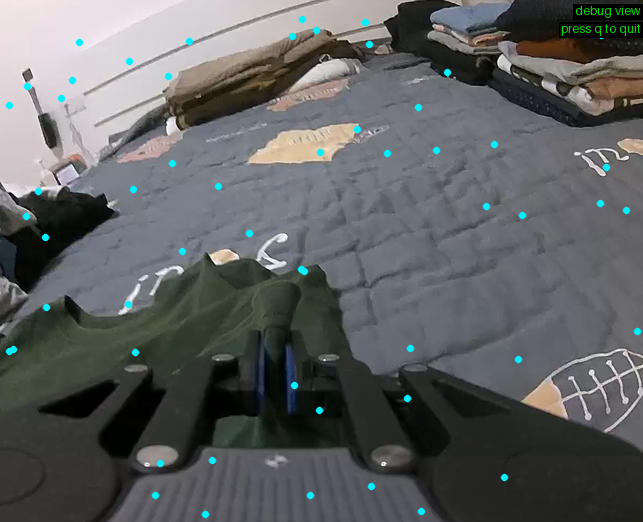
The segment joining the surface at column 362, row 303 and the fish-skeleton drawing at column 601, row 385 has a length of 8 inches.
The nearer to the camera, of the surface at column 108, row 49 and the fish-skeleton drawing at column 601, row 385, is the fish-skeleton drawing at column 601, row 385.
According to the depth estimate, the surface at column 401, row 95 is 34 inches from the camera.
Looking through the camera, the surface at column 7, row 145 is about 64 inches away.
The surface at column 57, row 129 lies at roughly 63 inches from the camera.
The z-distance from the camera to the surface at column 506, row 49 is 25 inches.
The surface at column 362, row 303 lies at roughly 13 inches from the camera.
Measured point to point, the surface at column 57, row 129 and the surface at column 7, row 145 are 16 inches apart.
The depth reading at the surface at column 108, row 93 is 58 inches.
